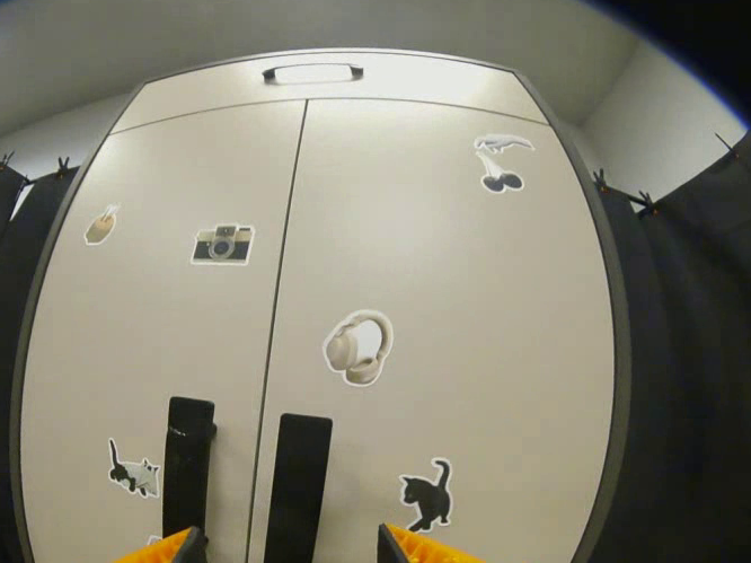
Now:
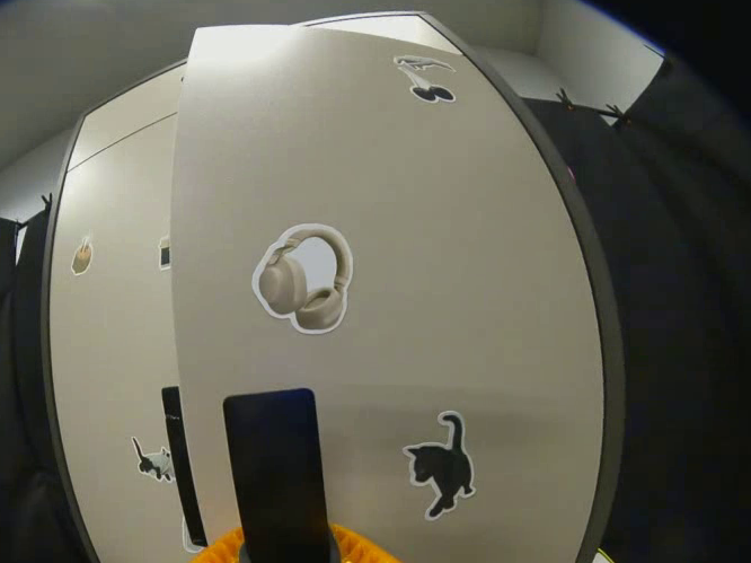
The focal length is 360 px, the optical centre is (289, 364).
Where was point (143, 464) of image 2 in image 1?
[116, 471]
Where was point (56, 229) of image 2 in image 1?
[76, 196]
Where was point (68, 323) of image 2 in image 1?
[62, 297]
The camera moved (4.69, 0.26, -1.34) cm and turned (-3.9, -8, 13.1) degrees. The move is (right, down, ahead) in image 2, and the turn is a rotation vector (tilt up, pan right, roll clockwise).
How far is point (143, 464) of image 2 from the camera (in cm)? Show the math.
In image 1: (116, 471)
Lens distortion: too large to triangulate
Estimated depth ≈ 29.4 cm
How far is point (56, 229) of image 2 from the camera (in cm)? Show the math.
In image 1: (76, 196)
Lens distortion: too large to triangulate
Estimated depth ≈ 36.1 cm
